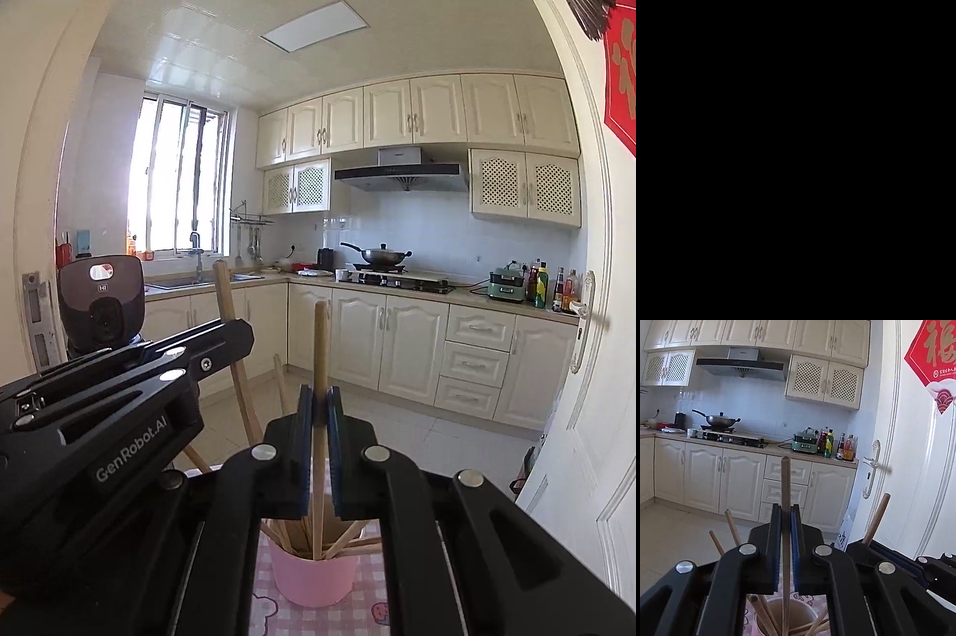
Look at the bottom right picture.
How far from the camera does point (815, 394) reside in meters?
1.861

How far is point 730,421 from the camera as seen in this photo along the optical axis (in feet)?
6.252

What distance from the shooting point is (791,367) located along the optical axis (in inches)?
70.17

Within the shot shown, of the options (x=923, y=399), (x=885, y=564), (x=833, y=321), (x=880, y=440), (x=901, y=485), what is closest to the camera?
(x=885, y=564)

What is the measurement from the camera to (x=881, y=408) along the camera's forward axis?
30.16 inches

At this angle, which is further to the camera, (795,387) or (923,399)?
(795,387)

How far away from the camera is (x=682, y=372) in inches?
69.06

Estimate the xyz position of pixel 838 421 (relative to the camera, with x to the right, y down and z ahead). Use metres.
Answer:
(0.453, -0.622, 2.193)

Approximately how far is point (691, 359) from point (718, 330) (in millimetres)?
440

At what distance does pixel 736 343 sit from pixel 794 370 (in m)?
0.651

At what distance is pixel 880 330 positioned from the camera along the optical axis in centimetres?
136.7

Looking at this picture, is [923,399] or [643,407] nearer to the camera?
[923,399]

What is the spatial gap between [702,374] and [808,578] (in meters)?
2.568

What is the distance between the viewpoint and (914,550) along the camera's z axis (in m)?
0.506

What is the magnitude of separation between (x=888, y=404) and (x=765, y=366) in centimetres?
133.0

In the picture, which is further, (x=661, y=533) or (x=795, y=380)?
(x=795, y=380)

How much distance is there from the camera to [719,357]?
6.141 feet

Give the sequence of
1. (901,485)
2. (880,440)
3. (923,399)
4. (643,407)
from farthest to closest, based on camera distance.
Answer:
(643,407), (880,440), (901,485), (923,399)

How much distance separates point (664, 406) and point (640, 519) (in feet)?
4.852

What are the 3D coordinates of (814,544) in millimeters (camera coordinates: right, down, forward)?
(8, 30, 88)

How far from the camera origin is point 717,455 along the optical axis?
173.2 cm

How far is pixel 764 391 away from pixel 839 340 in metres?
0.993

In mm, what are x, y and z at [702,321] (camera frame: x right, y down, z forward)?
(-998, -1639, 1516)
